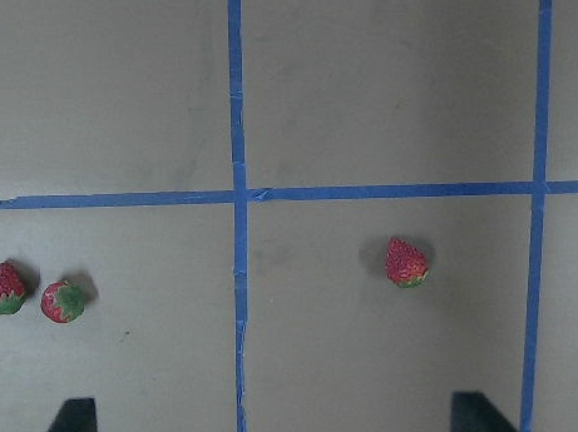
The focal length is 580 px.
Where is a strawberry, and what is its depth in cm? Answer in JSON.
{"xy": [406, 263], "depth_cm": 43.8}
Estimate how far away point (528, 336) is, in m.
0.476
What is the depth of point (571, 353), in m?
0.479
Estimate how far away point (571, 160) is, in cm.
45.6
